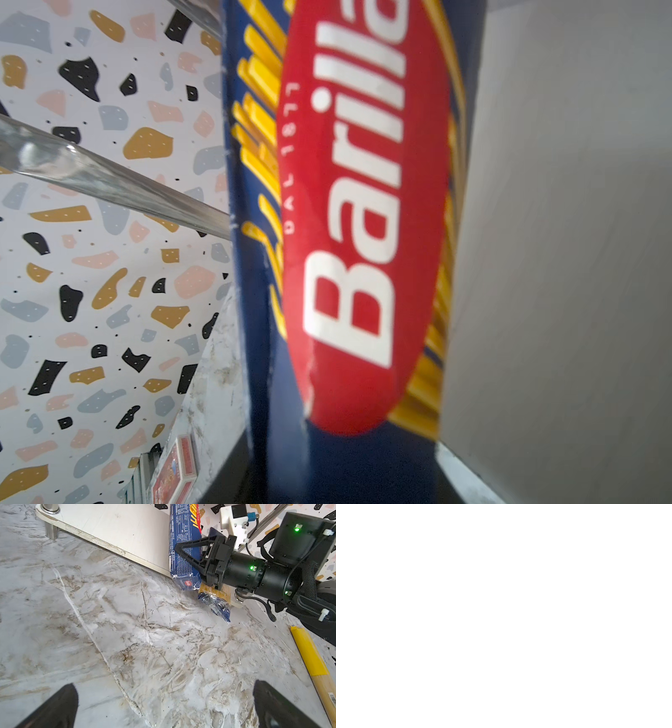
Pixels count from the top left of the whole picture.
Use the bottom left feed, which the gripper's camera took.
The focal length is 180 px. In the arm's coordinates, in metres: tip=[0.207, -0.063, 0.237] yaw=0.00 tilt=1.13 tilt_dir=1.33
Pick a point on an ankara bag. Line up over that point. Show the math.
Ankara bag: pixel (215, 604)
Where the gripper would land: (93, 716)
Gap right in the picture ≈ 0.196 m
Gap up in the picture ≈ 0.185 m
Picture right, in the arm's axes = (cos(yaw), sin(yaw)) = (cos(0.00), sin(0.00)) = (1.000, 0.000)
Picture up, in the arm's axes = (-sin(yaw), cos(yaw)) = (0.000, 1.000)
Move = gap right * picture right + gap up * picture up = 0.196 * (1.000, 0.000) + 0.185 * (0.000, 1.000) = (0.196, 0.185) m
Target = tip + move = (0.207, -0.063) + (0.196, 0.185) = (0.403, 0.122) m
Distance to move = sqrt(0.196^2 + 0.185^2) = 0.270 m
Lined up before the move (within 0.02 m)? 0.270 >= 0.02, so no
